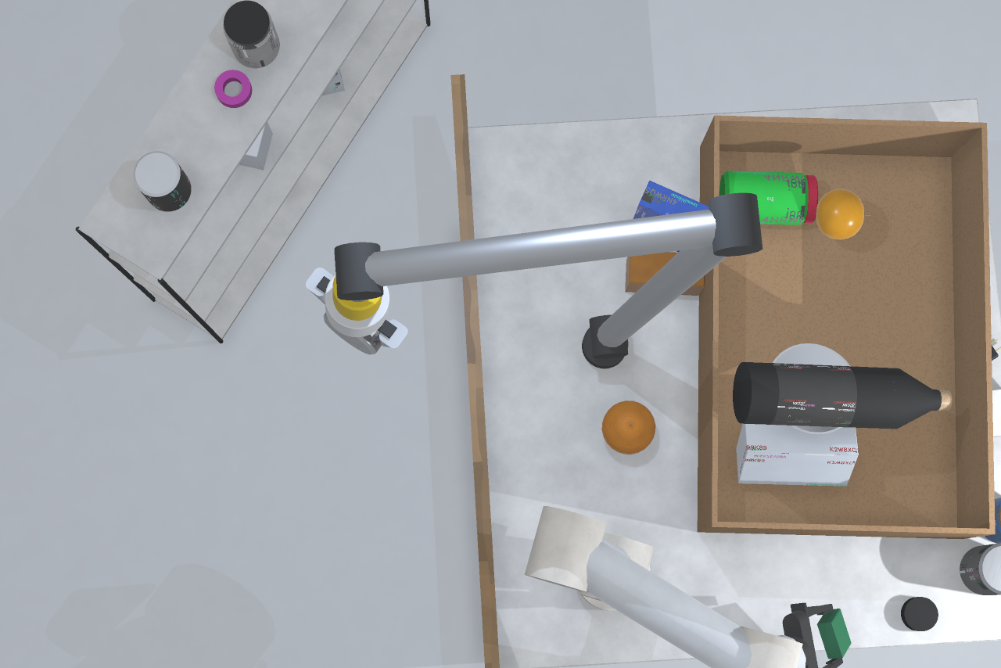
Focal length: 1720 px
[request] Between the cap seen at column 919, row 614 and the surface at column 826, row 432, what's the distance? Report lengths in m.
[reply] 0.31 metres
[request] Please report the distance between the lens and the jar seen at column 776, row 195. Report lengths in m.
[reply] 2.58 metres
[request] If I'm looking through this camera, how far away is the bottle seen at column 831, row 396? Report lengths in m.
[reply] 2.42 metres
